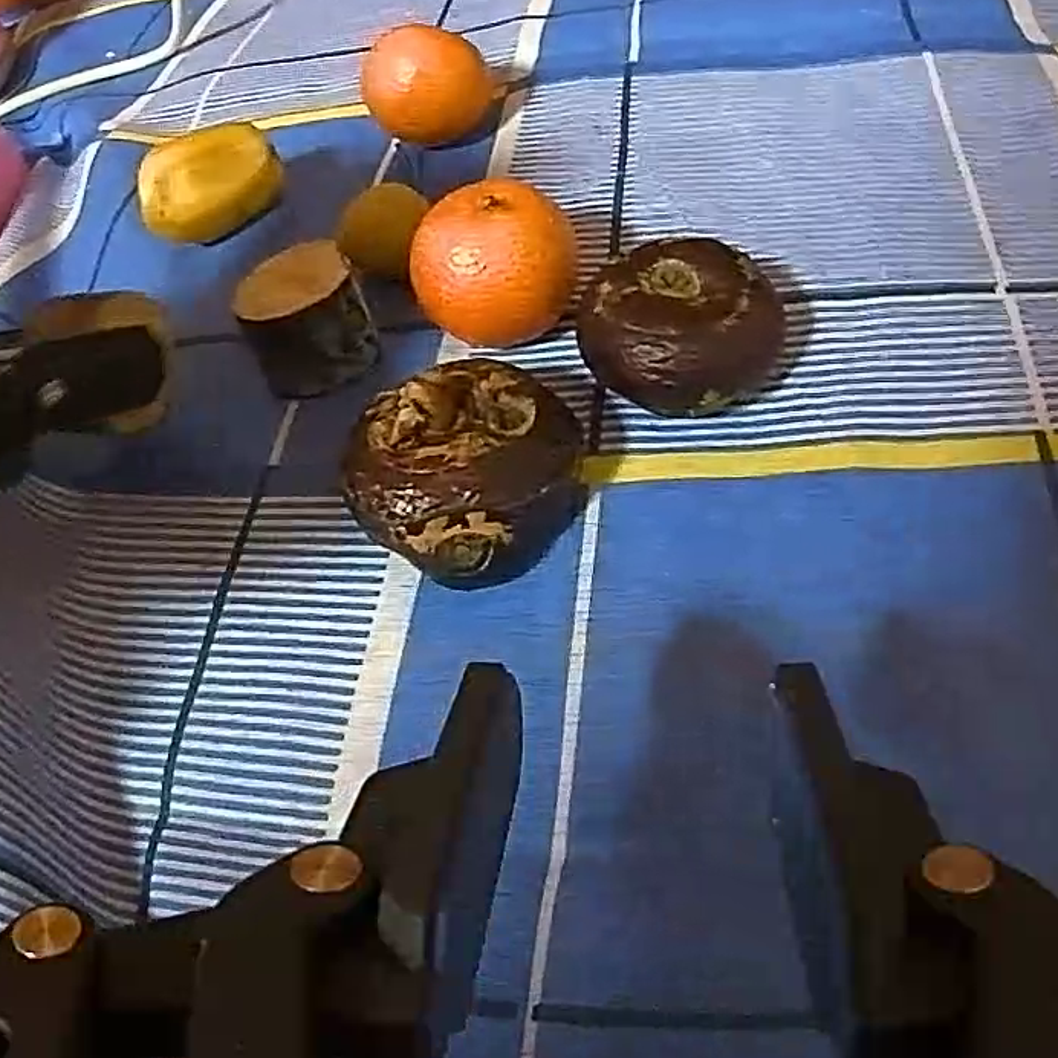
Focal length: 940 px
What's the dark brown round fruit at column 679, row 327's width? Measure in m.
That'd be about 0.043 metres.
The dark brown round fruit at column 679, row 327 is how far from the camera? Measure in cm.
18.7 centimetres from the camera.
